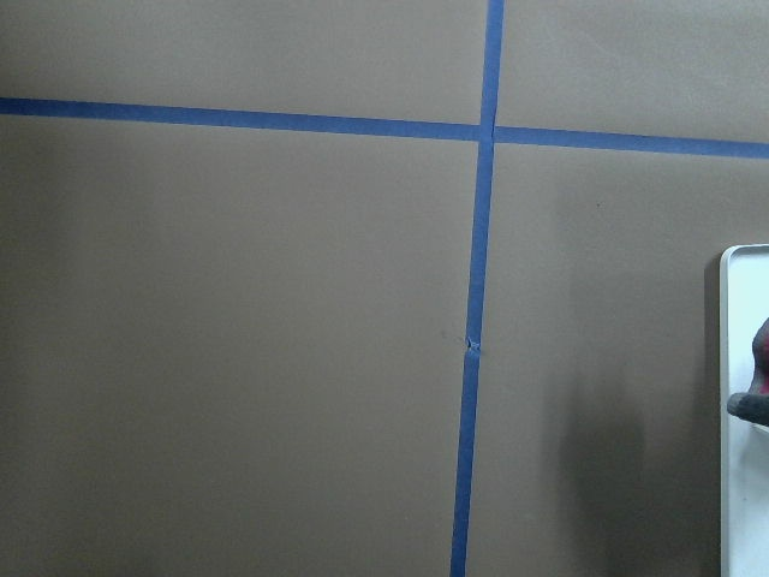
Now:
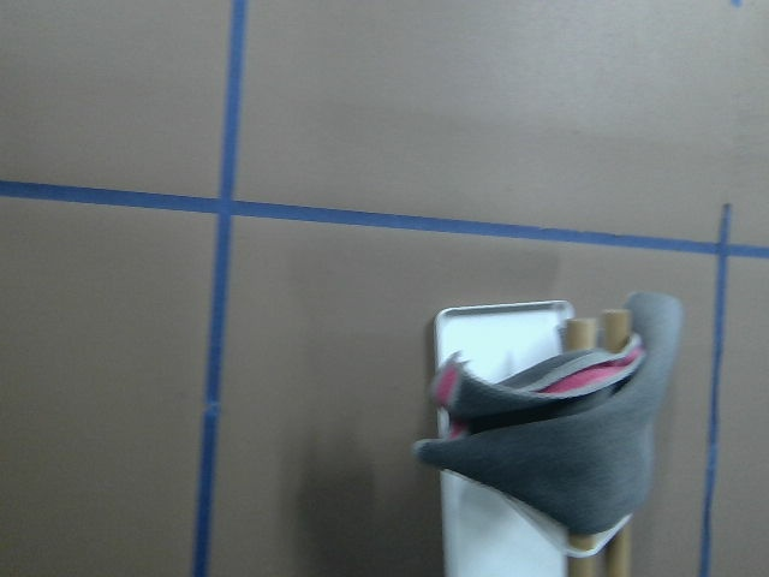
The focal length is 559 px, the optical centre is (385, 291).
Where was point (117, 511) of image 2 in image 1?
[382, 448]
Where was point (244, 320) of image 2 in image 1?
[507, 257]
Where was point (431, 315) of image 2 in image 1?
[715, 253]
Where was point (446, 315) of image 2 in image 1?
[734, 253]
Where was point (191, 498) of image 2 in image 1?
[453, 440]
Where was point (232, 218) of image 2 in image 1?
[494, 146]
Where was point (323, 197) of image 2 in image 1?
[594, 119]
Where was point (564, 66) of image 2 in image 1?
out of view
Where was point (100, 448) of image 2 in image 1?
[366, 386]
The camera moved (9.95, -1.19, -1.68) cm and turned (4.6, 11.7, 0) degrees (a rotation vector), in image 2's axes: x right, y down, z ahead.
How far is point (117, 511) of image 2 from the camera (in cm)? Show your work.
Same point in image 1: (382, 448)
Lens distortion: small
With the camera's turn undone = (382, 448) rotated by (-4.6, -11.7, 0) degrees = (264, 502)
Parallax in x = 264 - 117 = 147 px
Pixels from centre = 264 - 385 = -121 px
Depth = (focal length * move right - pixels from centre * move ahead) / parallax = (559 * 9.95 - (-121) * (-1.68)) / 147 = (5562.05 - 203.28) / 147 = 5358.77 / 147 = 36.5 cm
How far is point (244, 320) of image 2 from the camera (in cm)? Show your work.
Same point in image 1: (507, 257)
Lens distortion: small
With the camera's turn undone = (507, 257) rotated by (-4.6, -11.7, 0) degrees = (391, 302)
Parallax in x = 391 - 244 = 147 px
Pixels from centre = 391 - 385 = 6 px
Depth = (focal length * move right - pixels from centre * move ahead) / parallax = (559 * 9.95 - 6 * (-1.68)) / 147 = (5562.05 - (-10.08)) / 147 = 5572.13 / 147 = 37.9 cm
